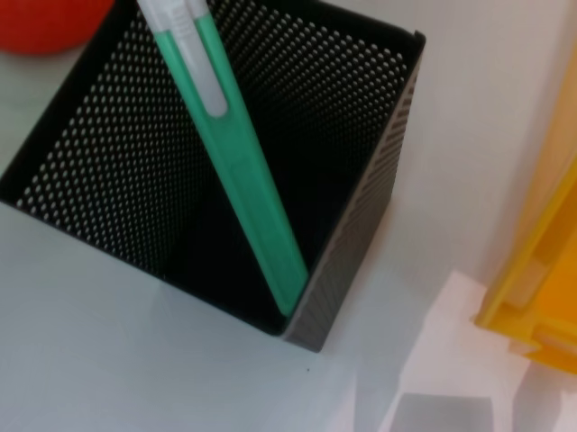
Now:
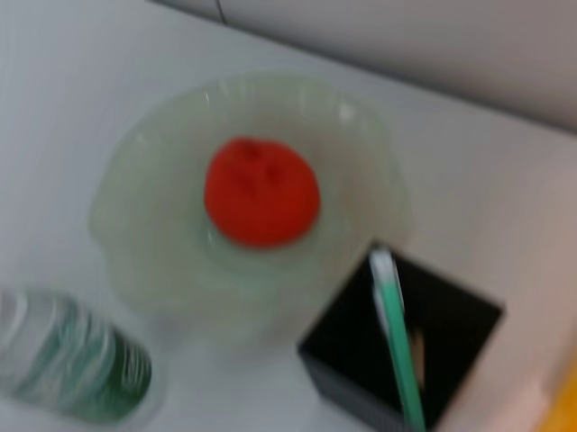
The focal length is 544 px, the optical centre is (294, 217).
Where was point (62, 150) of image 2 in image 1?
out of view
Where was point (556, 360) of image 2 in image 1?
[513, 160]
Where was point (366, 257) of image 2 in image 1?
out of view
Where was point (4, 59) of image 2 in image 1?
out of view
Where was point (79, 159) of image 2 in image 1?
out of view
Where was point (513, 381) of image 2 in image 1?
[450, 200]
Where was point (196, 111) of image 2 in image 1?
out of view
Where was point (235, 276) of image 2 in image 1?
[15, 108]
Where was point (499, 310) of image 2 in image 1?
[415, 44]
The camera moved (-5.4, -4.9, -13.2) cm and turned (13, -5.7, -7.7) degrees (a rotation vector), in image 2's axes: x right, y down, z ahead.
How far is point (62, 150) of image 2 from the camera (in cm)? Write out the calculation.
Same point in image 1: out of view, so can't triangulate
Depth by eye ≈ 49.1 cm
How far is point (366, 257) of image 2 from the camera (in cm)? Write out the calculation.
Same point in image 1: out of view, so can't triangulate
Depth by eye ≈ 27.6 cm
